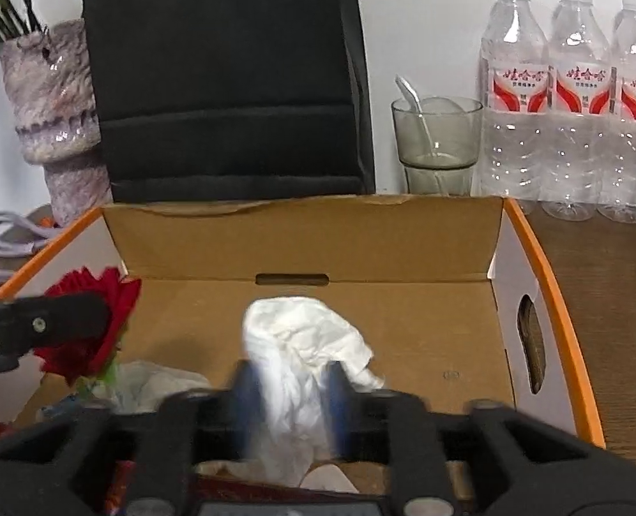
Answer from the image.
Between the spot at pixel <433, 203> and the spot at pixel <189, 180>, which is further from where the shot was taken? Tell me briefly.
The spot at pixel <189, 180>, it's more distant.
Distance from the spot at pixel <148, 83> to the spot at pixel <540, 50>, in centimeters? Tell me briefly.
Somewhere around 35.3 centimeters.
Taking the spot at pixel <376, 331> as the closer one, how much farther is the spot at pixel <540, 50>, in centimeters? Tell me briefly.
It's 4.8 centimeters deeper.
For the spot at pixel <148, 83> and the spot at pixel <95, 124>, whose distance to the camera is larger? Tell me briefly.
It's the spot at pixel <95, 124>.
